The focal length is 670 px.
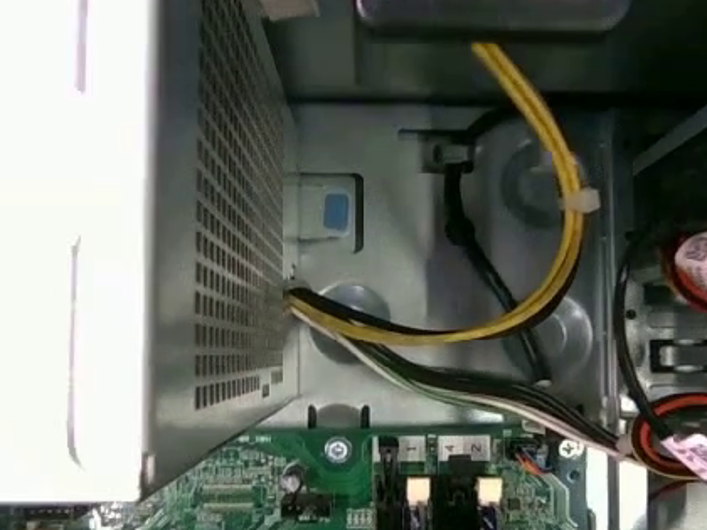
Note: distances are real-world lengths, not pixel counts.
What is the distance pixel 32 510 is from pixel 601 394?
18.3 cm

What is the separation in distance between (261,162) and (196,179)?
0.06 m

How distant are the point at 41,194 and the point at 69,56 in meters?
0.01

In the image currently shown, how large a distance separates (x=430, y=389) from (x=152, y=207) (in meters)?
0.15

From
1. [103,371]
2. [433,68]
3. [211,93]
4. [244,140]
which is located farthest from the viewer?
[433,68]

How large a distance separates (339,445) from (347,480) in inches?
0.46

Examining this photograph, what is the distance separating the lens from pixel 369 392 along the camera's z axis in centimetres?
21.7

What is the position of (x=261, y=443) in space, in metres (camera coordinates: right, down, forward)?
(-0.029, 0.056, 0.206)

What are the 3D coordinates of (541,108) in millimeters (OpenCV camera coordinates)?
(40, -33, 144)

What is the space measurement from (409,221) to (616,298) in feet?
0.28

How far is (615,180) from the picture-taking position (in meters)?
0.22

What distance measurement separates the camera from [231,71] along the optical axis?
11.7 centimetres

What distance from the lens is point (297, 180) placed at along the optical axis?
0.22 meters

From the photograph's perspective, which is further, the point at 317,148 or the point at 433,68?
the point at 317,148

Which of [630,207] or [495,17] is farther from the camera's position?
[630,207]

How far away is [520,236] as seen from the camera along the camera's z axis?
0.736 ft

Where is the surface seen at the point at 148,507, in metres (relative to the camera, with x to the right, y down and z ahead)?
(-0.063, 0.075, 0.204)

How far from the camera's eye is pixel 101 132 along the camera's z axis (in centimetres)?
7.2

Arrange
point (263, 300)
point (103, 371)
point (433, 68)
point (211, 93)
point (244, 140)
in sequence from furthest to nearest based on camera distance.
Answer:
1. point (433, 68)
2. point (263, 300)
3. point (244, 140)
4. point (211, 93)
5. point (103, 371)

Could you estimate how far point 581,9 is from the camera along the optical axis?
0.08 m

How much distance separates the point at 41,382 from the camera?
0.07 m

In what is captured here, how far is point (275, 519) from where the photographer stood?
0.20 metres

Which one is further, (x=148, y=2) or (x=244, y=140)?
(x=244, y=140)
